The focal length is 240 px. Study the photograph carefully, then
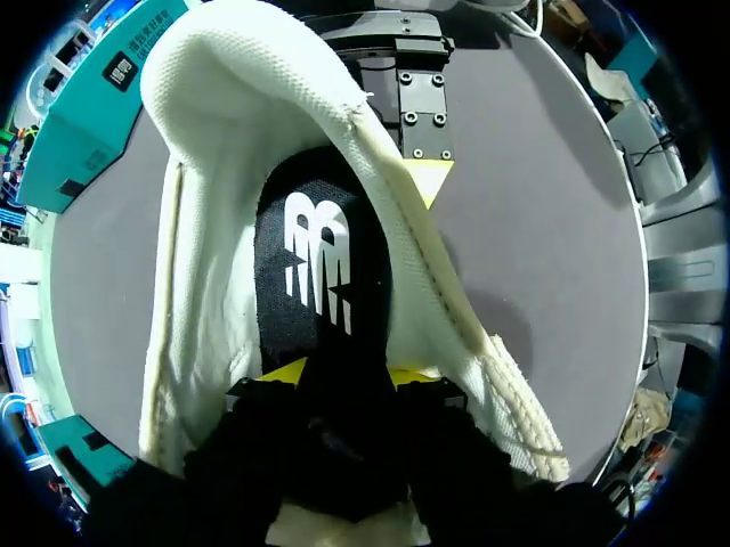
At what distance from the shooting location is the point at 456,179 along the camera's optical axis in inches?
5.42

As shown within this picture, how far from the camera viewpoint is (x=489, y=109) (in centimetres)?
14.1

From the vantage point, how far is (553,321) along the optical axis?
0.421 ft

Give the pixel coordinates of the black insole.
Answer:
(325,268)

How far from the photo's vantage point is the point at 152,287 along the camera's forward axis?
0.14 m

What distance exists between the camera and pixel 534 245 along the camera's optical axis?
5.22 inches

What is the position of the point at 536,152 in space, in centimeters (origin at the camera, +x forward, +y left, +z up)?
(13.7, -14.6, 9.8)

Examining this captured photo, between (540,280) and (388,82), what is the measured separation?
0.610 feet

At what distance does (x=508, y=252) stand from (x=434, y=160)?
0.09 metres

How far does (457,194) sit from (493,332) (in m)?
0.09

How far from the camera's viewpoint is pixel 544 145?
0.450 feet

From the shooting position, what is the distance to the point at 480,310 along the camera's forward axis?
13.2cm

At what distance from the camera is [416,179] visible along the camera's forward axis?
3.30 inches

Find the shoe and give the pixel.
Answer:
(229, 114)

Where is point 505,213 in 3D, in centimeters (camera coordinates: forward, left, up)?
(13.5, -9.9, 3.9)

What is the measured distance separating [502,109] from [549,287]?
14.9cm
